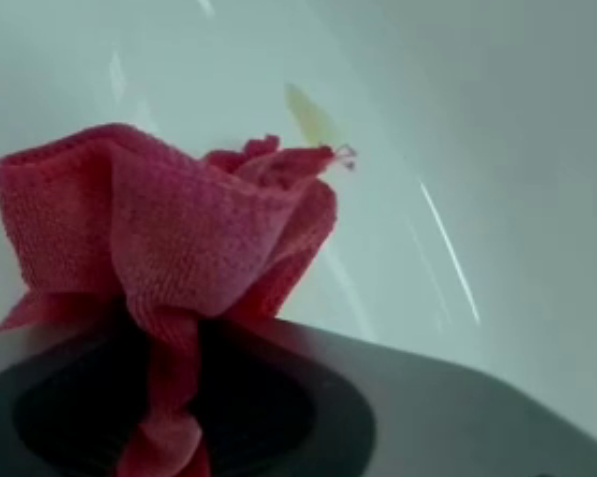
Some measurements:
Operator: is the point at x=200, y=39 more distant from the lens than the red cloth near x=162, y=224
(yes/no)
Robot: yes
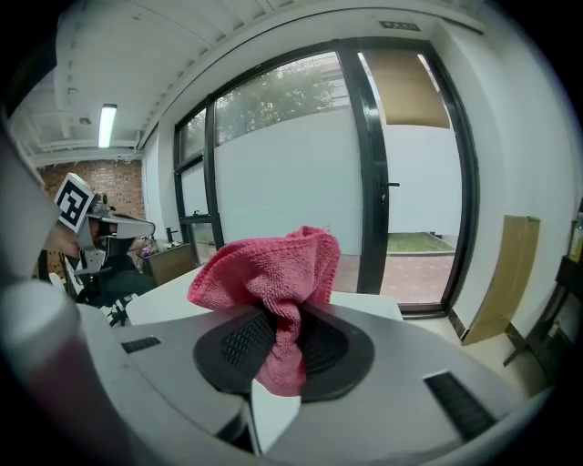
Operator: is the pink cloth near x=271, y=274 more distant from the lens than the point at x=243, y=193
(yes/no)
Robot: no
